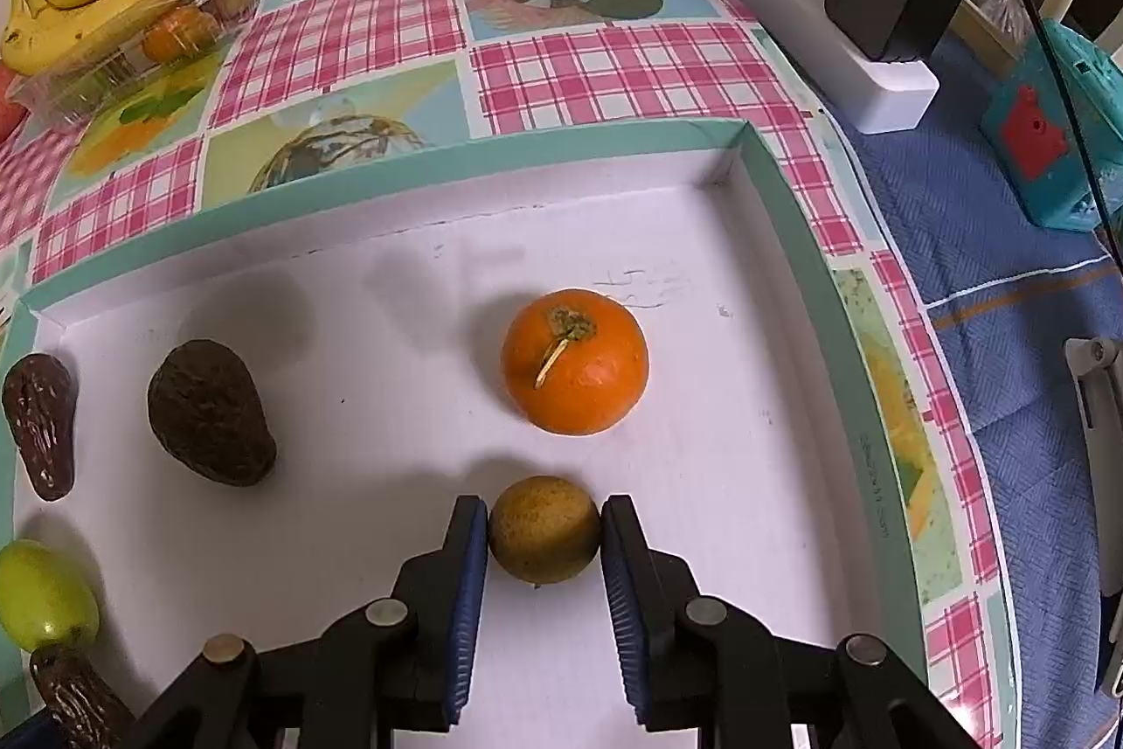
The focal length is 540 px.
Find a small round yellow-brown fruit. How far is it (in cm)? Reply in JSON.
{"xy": [545, 530], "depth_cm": 11.4}
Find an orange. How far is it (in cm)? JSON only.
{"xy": [573, 362], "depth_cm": 12.1}
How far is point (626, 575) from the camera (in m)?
0.093
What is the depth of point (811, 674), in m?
0.067
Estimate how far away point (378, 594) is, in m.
0.133
